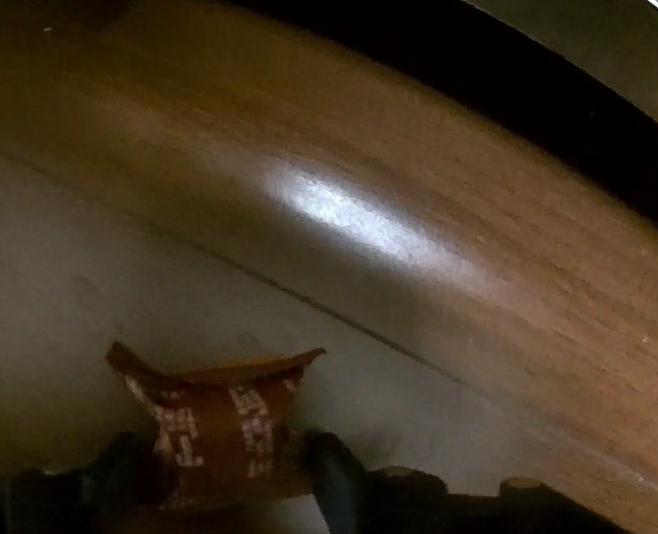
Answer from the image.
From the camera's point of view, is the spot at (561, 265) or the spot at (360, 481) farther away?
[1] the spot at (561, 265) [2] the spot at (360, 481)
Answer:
1
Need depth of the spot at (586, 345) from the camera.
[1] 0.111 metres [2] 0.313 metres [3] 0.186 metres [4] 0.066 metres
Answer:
3
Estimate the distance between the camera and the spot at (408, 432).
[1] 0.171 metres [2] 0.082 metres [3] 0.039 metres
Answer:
1
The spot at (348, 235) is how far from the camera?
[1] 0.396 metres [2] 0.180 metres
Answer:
2
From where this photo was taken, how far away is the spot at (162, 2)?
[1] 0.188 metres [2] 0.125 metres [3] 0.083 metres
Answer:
1
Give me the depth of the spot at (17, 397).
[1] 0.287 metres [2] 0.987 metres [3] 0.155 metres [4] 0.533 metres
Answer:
3
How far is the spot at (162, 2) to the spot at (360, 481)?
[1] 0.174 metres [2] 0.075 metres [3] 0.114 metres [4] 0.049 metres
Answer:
1
